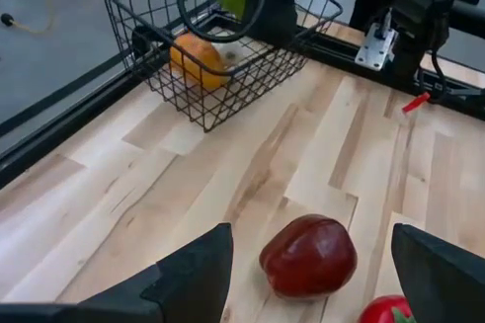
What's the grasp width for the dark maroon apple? 8.1 cm
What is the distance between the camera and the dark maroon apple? 27.0 cm
